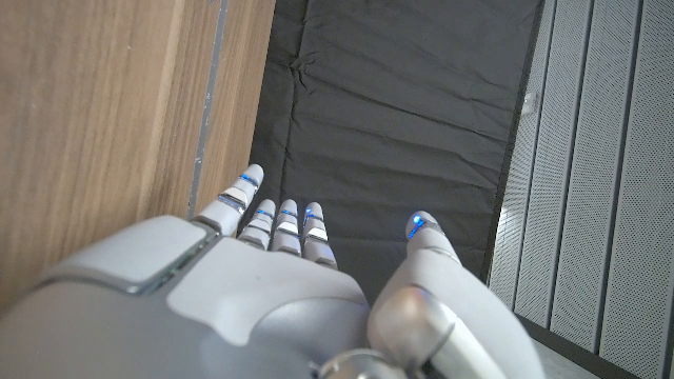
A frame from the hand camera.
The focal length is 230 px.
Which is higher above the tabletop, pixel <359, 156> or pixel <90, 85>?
Pixel <359, 156>.
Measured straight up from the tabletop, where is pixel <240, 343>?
3.8 inches.
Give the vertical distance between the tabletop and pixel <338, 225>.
9.5 inches.
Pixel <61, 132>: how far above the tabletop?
0.0 inches.
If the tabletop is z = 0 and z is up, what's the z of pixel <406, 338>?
5.2 inches.
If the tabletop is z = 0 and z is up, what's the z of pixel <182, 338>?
3.4 inches.
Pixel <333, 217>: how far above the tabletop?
8.7 inches.
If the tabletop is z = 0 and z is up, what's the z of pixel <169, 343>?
3.3 inches.
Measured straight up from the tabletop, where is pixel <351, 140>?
9.4 inches.
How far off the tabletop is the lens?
4.0 inches.
